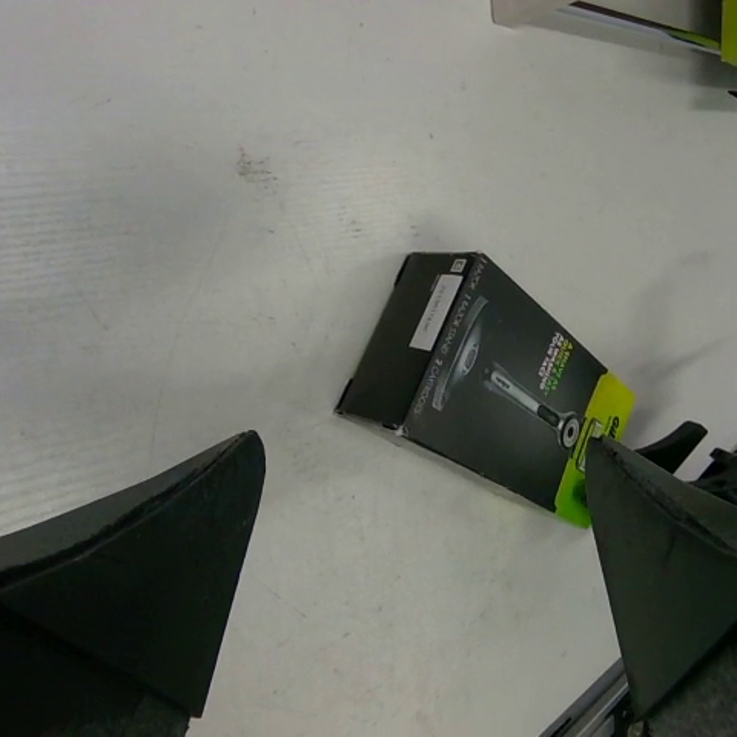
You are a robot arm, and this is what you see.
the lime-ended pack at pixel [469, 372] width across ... 9.5 cm
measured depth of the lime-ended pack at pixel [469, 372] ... 29.6 cm
